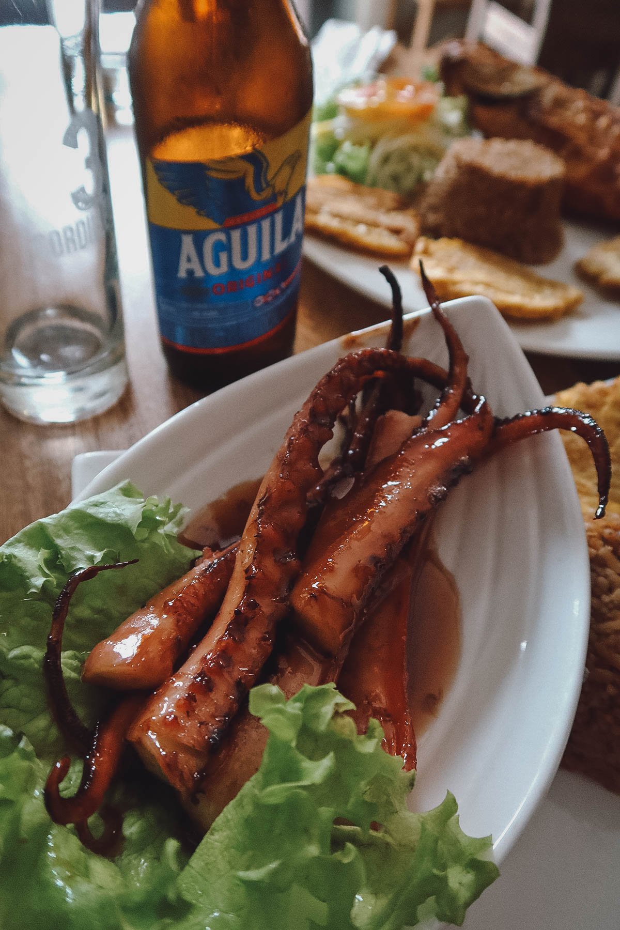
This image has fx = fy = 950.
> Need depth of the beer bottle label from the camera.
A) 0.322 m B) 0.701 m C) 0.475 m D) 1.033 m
A)
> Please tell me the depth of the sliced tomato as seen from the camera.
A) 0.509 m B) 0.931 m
A)
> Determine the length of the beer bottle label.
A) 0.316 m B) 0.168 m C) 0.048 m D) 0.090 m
D)
